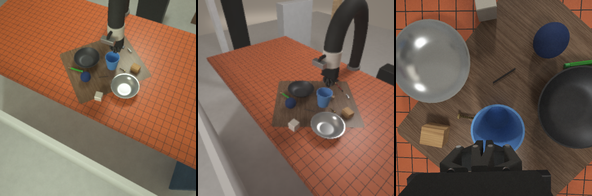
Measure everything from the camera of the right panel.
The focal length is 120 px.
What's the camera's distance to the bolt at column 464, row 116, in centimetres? 24.1
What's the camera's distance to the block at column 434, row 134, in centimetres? 22.4
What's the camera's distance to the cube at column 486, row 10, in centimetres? 20.0
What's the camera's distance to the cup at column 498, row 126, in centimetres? 24.5
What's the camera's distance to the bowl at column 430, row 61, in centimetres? 23.7
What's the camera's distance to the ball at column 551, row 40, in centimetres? 18.0
